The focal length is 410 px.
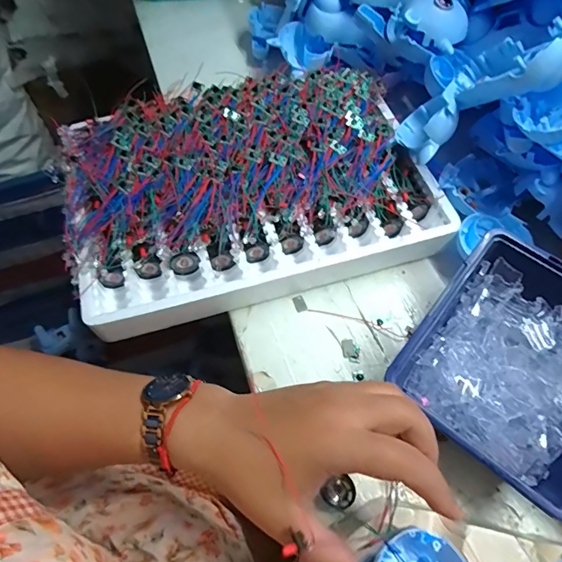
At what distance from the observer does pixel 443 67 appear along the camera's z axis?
44.7 centimetres

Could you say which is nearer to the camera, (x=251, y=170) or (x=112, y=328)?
(x=112, y=328)

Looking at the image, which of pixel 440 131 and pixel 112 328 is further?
pixel 440 131

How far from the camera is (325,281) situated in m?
0.391

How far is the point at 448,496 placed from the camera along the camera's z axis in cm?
20.9

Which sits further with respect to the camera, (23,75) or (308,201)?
(23,75)

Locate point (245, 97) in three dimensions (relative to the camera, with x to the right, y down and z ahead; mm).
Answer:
(-37, -192, 432)

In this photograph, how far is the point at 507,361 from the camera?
12.94 inches

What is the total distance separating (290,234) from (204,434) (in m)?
0.206

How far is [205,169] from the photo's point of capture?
1.290 ft

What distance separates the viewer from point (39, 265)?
105.1 centimetres

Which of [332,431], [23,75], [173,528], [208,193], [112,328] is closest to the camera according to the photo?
[332,431]

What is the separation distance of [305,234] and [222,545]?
0.264m

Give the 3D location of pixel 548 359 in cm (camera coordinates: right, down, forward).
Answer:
(21.0, 6.2, 32.3)

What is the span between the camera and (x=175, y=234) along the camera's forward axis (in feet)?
1.213

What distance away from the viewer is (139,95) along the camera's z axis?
442mm

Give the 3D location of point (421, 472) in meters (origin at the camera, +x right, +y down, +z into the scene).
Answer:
(0.070, 0.096, 0.205)

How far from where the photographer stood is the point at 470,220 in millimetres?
398

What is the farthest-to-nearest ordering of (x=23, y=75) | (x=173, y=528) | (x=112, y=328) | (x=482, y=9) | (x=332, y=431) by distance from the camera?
(x=23, y=75)
(x=482, y=9)
(x=112, y=328)
(x=173, y=528)
(x=332, y=431)

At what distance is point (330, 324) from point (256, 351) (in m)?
0.072

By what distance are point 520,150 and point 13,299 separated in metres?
1.186

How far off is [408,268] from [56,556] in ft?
1.141

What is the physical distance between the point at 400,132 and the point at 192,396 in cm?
33.1
